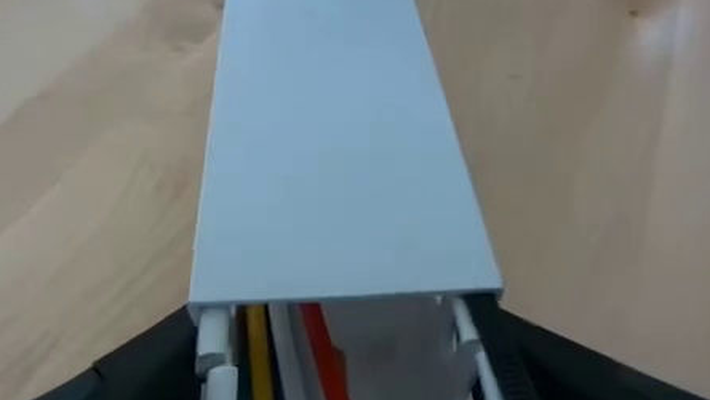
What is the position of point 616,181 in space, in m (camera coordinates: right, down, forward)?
(0.077, -0.005, 0.163)

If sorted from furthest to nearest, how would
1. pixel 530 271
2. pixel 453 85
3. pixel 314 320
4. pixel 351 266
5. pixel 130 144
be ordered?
pixel 453 85 > pixel 130 144 > pixel 530 271 > pixel 314 320 > pixel 351 266

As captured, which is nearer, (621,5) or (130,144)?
(130,144)

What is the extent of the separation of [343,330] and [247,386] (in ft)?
0.09

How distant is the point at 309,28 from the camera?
0.453 feet

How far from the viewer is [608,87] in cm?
19.3

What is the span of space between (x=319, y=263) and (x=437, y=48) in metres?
0.14

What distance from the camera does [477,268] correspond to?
94 mm

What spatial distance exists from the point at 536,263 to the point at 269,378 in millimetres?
78

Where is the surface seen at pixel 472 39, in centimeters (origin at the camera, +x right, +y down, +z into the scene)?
(4.5, -6.2, 21.2)

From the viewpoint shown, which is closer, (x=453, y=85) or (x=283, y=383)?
(x=283, y=383)

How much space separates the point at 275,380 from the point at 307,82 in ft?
0.23

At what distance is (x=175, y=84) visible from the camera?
7.57 inches

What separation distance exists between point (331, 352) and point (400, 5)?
0.310 ft

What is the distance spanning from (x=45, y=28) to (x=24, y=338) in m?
0.16

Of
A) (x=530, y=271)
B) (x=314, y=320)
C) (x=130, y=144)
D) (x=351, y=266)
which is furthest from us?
(x=130, y=144)

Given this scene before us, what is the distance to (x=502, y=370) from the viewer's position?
0.09 metres

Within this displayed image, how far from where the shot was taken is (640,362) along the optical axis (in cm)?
12.4

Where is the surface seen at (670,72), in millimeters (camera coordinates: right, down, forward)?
(111, -44, 199)

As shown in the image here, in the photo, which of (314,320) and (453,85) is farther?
(453,85)

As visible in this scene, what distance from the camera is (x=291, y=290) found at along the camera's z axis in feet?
0.29

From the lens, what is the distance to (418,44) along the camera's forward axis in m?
0.14

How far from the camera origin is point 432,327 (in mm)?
124
